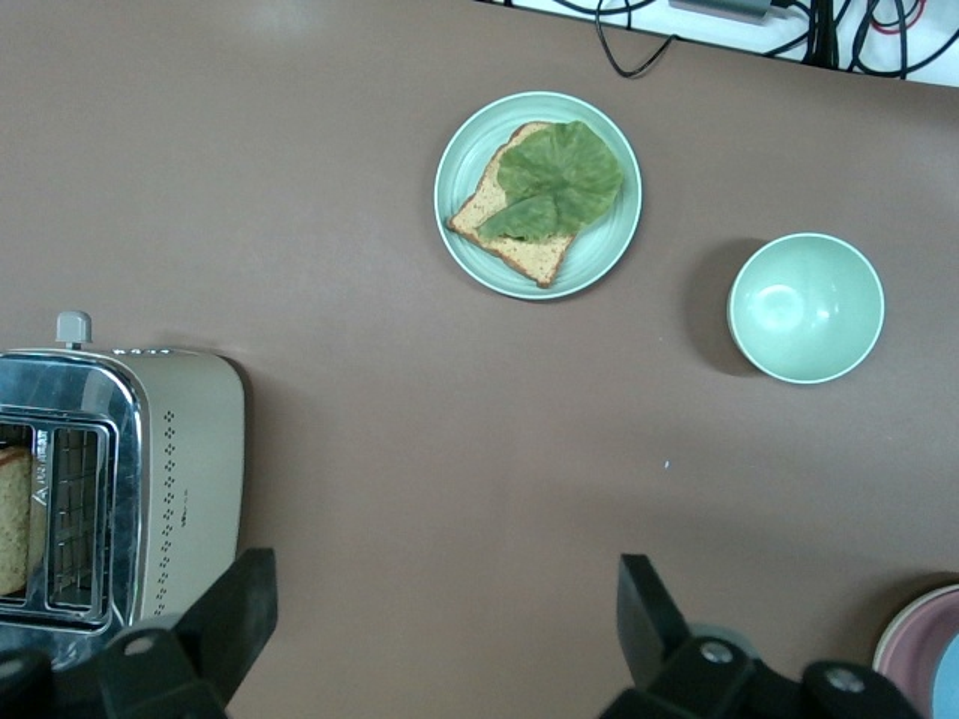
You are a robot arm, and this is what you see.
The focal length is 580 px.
What does the blue plate at (604, 240) measure across? Use mm. Answer in JSON.
Answer: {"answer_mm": 198}
